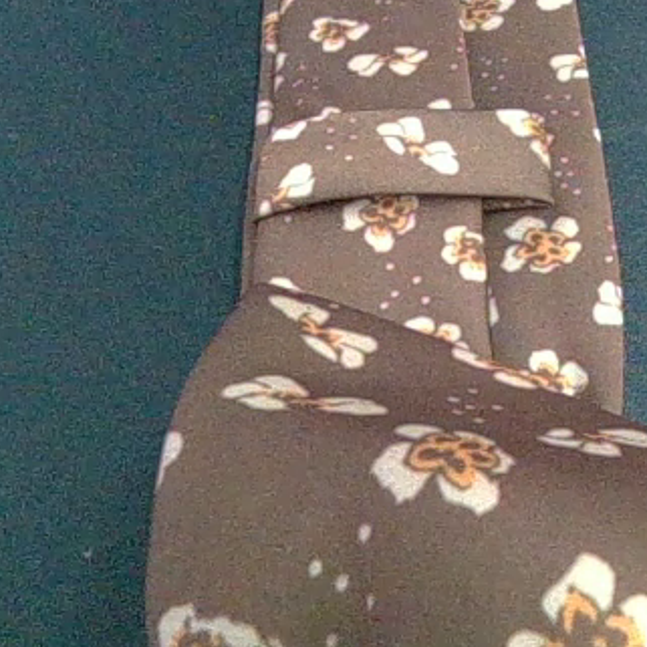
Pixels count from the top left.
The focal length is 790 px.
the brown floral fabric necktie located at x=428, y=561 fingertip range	0.04m
